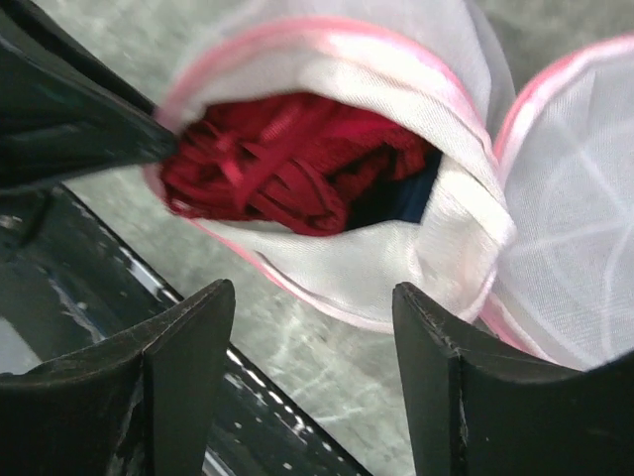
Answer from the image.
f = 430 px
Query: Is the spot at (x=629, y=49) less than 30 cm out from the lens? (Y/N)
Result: Y
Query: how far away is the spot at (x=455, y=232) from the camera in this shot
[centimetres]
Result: Looks like 15.4 cm.
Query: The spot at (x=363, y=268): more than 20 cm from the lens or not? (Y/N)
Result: N
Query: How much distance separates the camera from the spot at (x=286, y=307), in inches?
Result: Looks like 10.9 in.
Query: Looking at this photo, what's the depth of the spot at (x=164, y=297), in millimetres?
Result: 312 mm, roughly.
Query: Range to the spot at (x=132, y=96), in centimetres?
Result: That's 20.9 cm.
